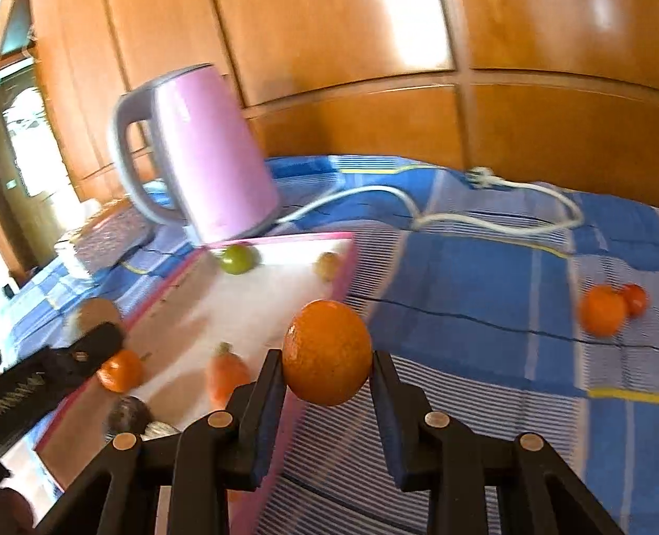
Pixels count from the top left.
The camera sees the orange at pixel (328, 353) at a depth of 107 mm.
Straight-line distance, the pink-rimmed tray at pixel (348, 252) to the orange at pixel (328, 353): 172 mm.
The distance between the camera and point (322, 398) comes out to 108 mm.
